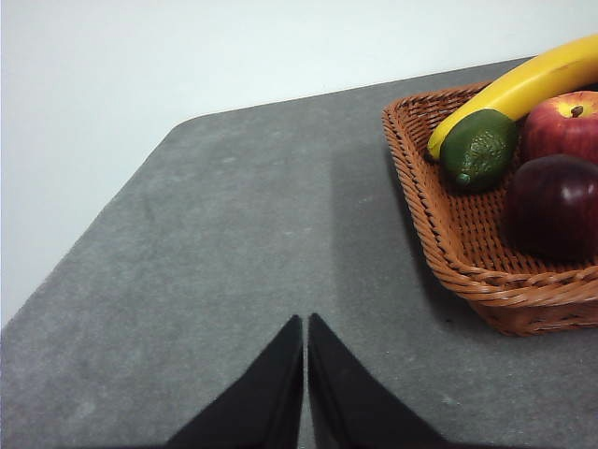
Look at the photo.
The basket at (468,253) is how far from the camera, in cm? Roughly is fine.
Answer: 30
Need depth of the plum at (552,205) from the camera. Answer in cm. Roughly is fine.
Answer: 25
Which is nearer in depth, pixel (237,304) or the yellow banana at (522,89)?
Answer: pixel (237,304)
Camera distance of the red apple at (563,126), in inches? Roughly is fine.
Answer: 12
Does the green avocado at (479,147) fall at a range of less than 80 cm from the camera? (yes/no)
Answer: Yes.
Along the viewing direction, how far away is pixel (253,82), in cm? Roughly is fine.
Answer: 69
